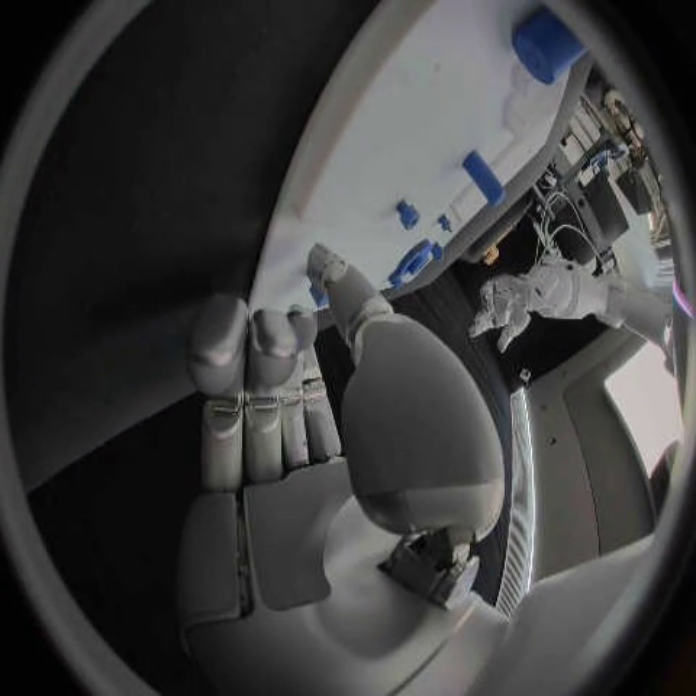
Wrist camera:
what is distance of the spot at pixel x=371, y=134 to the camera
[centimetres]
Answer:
About 6.1cm
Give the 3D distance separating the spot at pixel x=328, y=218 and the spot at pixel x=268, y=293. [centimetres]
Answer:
About 7.1cm
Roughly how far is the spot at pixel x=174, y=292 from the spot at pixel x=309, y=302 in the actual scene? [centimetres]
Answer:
About 12.9cm
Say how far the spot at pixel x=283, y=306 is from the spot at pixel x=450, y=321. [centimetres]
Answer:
About 181.1cm
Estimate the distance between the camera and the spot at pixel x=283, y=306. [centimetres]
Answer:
About 16.9cm
